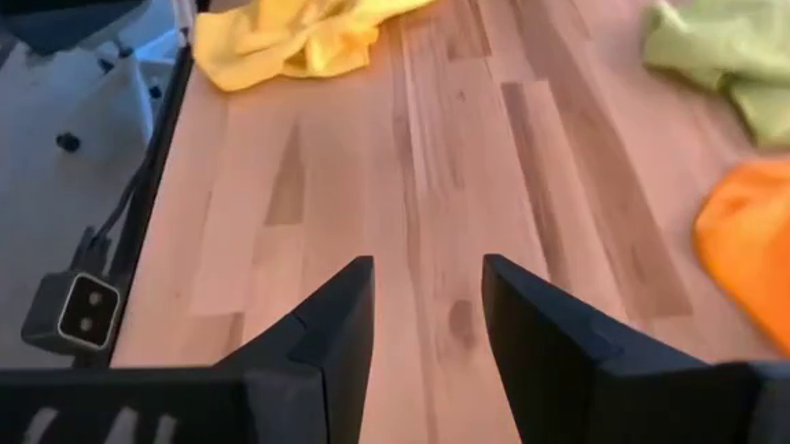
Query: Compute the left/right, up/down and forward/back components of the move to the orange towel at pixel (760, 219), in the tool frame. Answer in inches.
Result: Right 9.5 in, then down 2.5 in, then forward 7.2 in
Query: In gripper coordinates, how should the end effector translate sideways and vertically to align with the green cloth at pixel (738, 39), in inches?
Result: Right 11.1 in, then up 2.0 in
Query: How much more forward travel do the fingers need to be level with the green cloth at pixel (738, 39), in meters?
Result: 0.301 m
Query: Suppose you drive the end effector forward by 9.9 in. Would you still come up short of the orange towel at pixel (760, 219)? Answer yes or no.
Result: No
